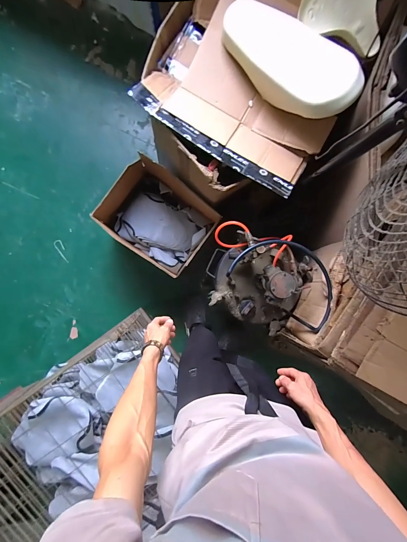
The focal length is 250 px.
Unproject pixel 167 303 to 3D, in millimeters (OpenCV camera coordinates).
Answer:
(-201, 181, 1394)

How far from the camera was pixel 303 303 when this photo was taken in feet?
3.086

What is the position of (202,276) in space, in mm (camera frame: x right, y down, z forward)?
(-9, 31, 1373)

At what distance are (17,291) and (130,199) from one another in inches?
30.33

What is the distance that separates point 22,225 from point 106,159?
562 mm

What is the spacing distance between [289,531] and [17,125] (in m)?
1.828

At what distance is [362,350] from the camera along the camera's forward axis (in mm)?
658

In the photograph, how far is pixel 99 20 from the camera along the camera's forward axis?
1.387 m

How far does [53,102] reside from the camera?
1354 millimetres

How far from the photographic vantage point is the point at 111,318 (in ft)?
4.542

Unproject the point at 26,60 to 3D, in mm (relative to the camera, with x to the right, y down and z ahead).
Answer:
(-950, -1124, 1364)

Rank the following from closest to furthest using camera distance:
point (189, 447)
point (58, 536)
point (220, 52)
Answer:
1. point (58, 536)
2. point (189, 447)
3. point (220, 52)

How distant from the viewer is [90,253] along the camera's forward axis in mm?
1311

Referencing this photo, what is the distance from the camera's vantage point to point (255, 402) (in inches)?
18.56

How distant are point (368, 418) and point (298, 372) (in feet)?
4.177

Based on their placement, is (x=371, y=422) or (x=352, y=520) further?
(x=371, y=422)

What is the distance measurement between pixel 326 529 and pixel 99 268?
4.319 feet

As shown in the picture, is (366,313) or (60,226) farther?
(60,226)

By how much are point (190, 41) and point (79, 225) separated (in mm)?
919

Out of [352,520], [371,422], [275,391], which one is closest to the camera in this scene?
[352,520]

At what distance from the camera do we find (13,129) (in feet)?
4.363

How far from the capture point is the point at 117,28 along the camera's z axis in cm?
142.4

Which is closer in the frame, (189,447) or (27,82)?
(189,447)
